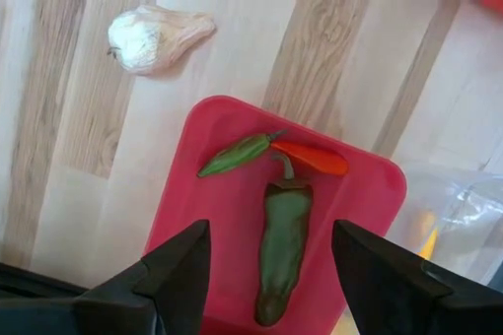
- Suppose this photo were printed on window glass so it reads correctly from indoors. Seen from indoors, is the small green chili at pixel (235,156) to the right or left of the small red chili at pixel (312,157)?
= left
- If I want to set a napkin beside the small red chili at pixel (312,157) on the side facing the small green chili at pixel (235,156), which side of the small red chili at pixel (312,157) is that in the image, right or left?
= left
